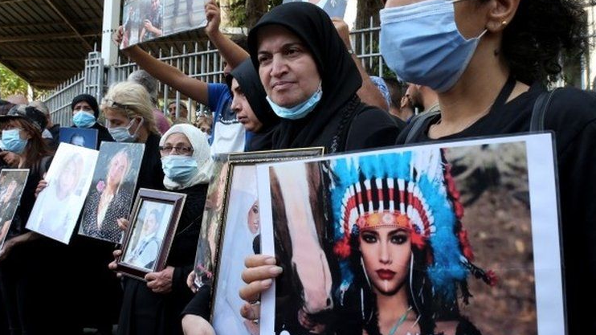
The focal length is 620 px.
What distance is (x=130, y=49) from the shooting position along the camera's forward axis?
4695mm

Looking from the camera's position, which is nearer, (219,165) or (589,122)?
(589,122)

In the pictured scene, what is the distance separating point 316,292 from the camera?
4.07ft

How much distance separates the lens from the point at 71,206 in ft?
13.3

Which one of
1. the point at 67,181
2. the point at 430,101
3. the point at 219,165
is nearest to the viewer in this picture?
the point at 219,165

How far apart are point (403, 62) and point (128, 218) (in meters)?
2.67

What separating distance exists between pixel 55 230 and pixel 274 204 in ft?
10.3

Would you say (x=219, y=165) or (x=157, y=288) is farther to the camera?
(x=157, y=288)

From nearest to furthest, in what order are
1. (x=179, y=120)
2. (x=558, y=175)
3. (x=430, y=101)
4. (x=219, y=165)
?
(x=558, y=175) < (x=219, y=165) < (x=430, y=101) < (x=179, y=120)

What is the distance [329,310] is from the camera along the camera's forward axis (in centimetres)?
121

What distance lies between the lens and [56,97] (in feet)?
29.5

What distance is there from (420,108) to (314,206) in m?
3.57

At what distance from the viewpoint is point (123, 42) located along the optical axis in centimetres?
498

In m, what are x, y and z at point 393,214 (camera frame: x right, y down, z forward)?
(0.17, 0.08, 1.09)

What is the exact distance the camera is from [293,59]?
81.8 inches

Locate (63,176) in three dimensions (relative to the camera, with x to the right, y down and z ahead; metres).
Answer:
(-1.56, 0.06, 4.22)

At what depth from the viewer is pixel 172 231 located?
3083 millimetres

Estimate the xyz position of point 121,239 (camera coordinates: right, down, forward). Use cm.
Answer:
(-100, 41, 360)

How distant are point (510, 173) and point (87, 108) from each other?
5055mm

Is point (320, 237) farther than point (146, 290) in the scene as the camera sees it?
No

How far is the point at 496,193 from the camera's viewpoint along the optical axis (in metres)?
0.97

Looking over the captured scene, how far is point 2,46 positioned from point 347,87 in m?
20.6

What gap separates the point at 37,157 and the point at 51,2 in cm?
1222
